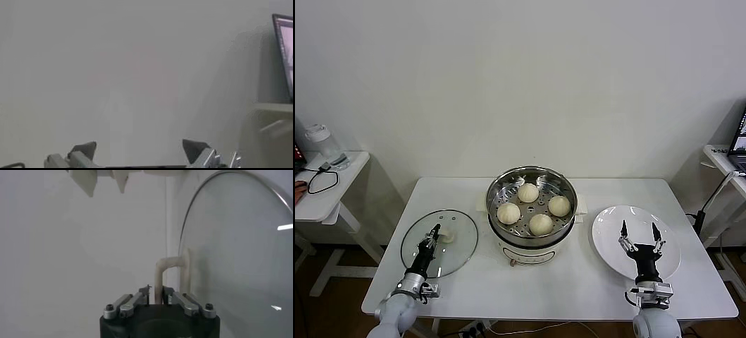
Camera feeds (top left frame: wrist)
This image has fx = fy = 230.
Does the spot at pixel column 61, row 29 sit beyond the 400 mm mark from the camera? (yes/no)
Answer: yes
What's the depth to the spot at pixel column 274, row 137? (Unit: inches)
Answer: 30.2 in
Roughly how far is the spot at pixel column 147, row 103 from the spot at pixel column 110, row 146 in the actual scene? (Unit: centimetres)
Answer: 15.1 cm
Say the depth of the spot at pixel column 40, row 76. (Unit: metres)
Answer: 0.555 m
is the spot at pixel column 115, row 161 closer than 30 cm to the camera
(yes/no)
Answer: no
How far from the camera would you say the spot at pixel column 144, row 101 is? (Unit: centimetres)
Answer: 63.4 cm
